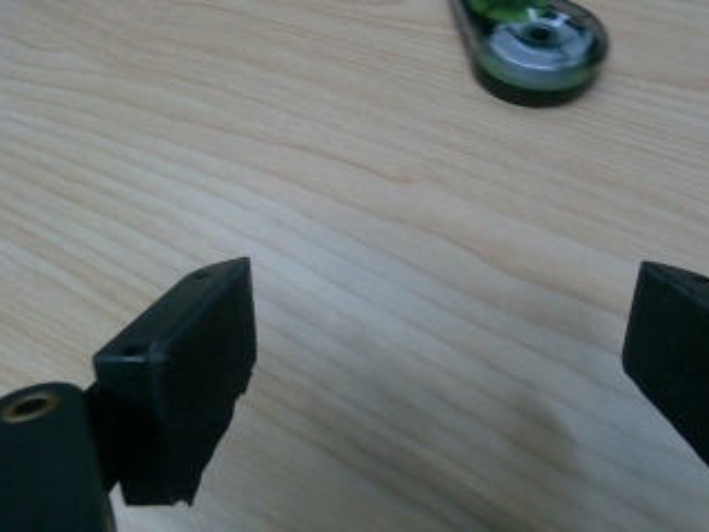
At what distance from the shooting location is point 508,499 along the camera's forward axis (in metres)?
0.107

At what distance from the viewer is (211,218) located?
0.153 meters

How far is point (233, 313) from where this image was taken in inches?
3.44

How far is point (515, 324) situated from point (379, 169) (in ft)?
0.220

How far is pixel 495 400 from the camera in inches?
4.66

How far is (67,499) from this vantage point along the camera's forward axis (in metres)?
0.049

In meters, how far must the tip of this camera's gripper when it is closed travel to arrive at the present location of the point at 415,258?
0.031

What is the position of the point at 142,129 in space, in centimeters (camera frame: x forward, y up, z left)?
(17.6, 4.8, 7.4)

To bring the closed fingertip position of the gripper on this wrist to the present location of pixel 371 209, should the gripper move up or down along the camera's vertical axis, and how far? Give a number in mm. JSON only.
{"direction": "up", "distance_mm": 24}

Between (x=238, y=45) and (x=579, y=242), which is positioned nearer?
(x=579, y=242)

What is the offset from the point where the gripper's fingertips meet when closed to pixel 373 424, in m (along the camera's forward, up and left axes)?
(0.006, -0.032, 0.013)

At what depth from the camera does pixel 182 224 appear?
153 millimetres

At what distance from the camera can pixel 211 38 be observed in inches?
7.96

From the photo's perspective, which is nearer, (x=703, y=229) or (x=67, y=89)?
(x=703, y=229)

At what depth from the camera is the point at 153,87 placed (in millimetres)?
188

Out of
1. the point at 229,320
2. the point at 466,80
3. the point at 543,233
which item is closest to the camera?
the point at 229,320

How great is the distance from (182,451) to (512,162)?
0.131m

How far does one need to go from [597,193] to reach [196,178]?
0.427 ft

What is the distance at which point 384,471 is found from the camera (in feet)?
0.366

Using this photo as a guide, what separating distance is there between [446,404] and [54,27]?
0.729 ft

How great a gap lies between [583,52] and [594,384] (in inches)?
4.55

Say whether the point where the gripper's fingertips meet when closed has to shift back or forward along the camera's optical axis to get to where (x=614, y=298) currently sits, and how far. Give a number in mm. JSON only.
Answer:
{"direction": "forward", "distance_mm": 18}

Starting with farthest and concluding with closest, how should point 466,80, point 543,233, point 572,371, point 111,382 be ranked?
point 466,80 → point 543,233 → point 572,371 → point 111,382

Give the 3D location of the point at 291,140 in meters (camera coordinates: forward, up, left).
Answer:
(0.168, 0.043, 0.021)

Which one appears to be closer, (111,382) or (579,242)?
(111,382)

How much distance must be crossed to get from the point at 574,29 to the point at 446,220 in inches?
3.51

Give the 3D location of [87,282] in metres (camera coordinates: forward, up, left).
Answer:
(0.144, -0.005, 0.076)
